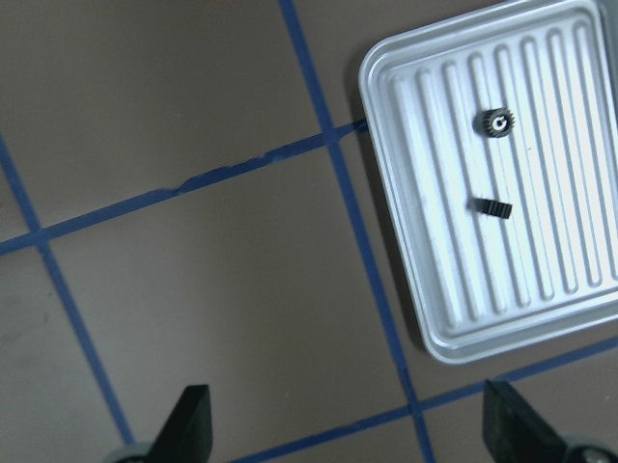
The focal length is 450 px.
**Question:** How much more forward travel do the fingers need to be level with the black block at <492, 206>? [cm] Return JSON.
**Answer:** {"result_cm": 20}

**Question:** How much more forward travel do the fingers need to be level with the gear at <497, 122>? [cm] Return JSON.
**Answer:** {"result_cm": 20}

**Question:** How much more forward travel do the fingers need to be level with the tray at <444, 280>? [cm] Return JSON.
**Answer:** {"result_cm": 21}

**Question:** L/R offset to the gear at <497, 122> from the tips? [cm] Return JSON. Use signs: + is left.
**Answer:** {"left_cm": -13}

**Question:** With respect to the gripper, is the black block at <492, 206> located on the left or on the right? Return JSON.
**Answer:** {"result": "right"}

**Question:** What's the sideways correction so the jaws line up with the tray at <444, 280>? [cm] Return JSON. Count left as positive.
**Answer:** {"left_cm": -10}

